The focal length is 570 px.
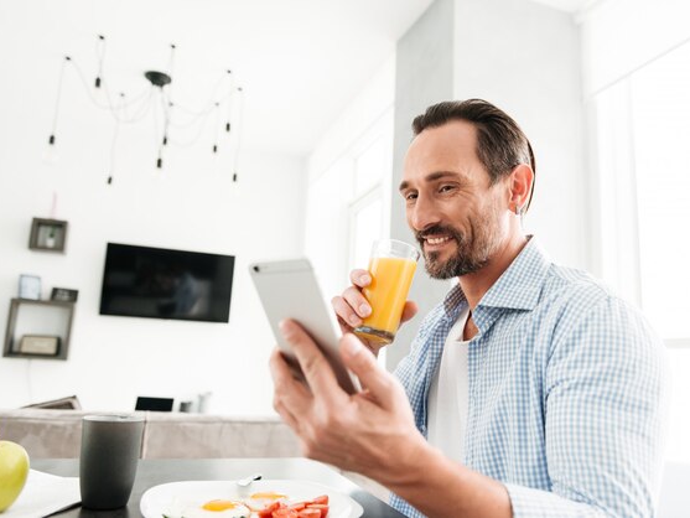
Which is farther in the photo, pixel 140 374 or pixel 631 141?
pixel 140 374

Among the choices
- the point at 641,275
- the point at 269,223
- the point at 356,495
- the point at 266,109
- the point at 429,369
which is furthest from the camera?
the point at 269,223

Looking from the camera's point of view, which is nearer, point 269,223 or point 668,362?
point 668,362

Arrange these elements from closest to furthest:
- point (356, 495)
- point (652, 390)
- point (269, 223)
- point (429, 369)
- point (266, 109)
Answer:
1. point (652, 390)
2. point (356, 495)
3. point (429, 369)
4. point (266, 109)
5. point (269, 223)

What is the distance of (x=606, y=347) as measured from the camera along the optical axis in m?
0.79

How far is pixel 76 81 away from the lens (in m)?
4.33

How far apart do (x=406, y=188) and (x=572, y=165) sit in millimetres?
1940

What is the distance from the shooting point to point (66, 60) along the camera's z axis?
4026mm

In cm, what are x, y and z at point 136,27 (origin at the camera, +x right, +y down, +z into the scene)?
(-130, -145, 360)

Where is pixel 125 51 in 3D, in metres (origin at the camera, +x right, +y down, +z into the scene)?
(-1.48, -1.40, 3.87)

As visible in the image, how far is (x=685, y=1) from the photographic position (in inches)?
91.0

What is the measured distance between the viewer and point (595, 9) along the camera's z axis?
9.51 ft

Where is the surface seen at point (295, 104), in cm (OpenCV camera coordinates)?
(-40, -126, 465)

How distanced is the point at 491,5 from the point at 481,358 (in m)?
2.40

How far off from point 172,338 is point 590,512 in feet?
16.2

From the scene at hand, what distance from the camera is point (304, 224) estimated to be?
19.1 feet

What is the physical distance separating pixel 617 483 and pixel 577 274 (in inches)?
18.1

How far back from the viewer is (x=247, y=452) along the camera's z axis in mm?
2287

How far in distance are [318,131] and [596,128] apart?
283cm

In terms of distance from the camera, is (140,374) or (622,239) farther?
(140,374)

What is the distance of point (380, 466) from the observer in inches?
25.3

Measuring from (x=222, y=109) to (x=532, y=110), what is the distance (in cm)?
274

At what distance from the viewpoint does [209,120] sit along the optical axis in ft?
16.2
